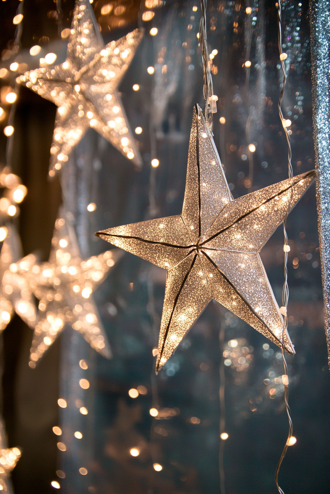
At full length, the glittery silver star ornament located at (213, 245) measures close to 34cm.
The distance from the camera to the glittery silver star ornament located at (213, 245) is 45cm.
